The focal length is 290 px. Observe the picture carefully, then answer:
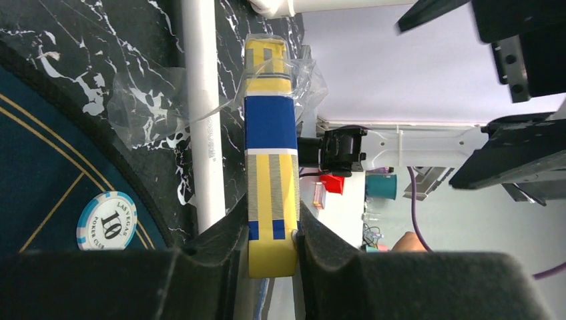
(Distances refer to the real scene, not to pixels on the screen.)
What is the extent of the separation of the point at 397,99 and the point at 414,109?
0.214 feet

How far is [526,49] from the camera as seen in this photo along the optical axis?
0.176 meters

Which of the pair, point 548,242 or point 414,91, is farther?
point 548,242

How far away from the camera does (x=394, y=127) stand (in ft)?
2.862

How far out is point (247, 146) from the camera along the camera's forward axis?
10.9 cm

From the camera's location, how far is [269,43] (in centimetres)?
13.3

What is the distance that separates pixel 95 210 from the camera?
15.8 cm

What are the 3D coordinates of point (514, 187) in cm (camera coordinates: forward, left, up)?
(70.9, -58.9, -6.0)

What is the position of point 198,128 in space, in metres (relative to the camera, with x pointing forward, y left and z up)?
(0.235, 0.064, 0.028)

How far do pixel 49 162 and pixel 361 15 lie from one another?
67.1 cm

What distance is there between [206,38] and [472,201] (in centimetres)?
330.4

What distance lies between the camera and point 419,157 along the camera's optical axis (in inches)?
19.29

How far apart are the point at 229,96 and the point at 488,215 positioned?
3.255 m

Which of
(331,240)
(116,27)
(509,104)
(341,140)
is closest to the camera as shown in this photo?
(331,240)

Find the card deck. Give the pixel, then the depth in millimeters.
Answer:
(270, 133), 111 millimeters

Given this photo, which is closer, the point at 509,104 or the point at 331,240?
the point at 331,240

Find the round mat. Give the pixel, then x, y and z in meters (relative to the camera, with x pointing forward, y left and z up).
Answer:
(40,167), at (0.133, 0.110, -0.002)

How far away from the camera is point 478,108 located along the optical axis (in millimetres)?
796

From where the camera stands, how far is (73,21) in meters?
0.148
